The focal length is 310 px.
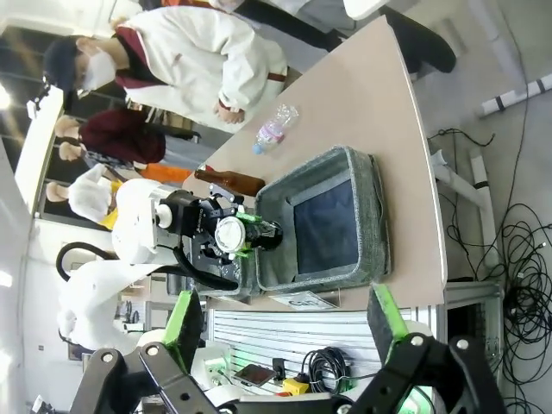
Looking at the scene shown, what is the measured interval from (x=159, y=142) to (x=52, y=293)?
4.733 meters

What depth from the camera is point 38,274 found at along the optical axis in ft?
15.469

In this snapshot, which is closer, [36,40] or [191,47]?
[191,47]

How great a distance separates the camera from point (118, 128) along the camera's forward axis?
80.16 inches

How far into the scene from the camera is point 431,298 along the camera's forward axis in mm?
420

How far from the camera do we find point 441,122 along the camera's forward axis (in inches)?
54.00

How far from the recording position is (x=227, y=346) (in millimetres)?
1159

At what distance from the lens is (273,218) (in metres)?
0.730

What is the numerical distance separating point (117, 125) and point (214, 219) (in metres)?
1.969

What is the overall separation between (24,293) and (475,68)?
7039 millimetres

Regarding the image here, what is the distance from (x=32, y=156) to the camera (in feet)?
15.530

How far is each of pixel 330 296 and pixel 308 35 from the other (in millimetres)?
1404

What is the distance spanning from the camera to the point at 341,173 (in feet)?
1.970

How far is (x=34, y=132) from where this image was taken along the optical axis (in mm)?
4804

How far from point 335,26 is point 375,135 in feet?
2.906

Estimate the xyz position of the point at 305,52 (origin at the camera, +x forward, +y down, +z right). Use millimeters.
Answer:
(2351, -1340, 243)

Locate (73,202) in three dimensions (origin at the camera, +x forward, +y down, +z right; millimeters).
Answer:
(2329, -95, -1778)

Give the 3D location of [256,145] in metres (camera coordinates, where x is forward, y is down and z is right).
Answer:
(0.854, -0.189, -0.056)

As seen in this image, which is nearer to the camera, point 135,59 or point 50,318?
point 135,59

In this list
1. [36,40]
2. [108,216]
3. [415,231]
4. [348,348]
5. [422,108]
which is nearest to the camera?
[415,231]

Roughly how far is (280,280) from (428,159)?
402 millimetres

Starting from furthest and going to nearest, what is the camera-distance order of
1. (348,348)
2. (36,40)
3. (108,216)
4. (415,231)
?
1. (36,40)
2. (108,216)
3. (348,348)
4. (415,231)

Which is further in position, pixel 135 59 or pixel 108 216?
pixel 108 216
